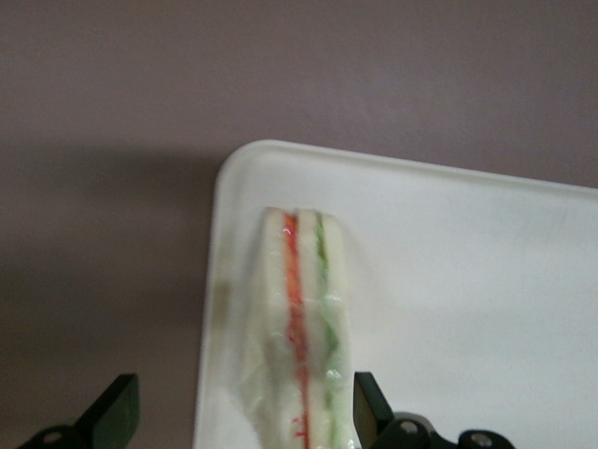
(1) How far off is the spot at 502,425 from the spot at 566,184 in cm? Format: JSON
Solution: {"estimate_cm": 18.6}
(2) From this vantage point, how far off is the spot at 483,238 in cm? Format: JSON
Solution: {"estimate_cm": 26.2}
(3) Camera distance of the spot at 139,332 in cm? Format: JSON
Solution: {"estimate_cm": 26.8}
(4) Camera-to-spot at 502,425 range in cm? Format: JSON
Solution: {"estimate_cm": 28.8}
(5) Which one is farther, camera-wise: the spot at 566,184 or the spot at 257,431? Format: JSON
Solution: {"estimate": "spot at 566,184"}
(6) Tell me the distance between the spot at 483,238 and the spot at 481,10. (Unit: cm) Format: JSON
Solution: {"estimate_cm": 14.8}
